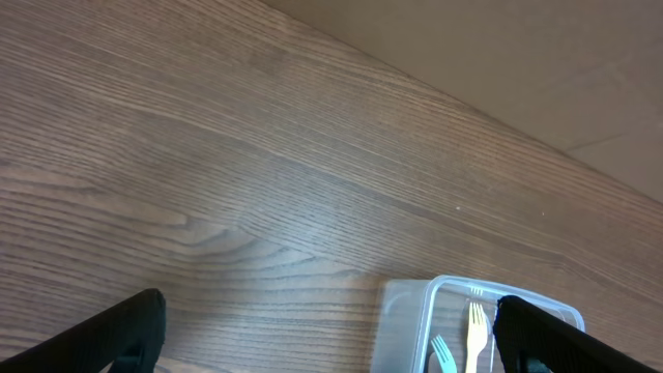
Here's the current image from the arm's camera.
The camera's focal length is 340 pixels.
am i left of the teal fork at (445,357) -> Yes
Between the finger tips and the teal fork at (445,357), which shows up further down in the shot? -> The teal fork at (445,357)
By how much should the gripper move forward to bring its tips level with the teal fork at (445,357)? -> 0.188m
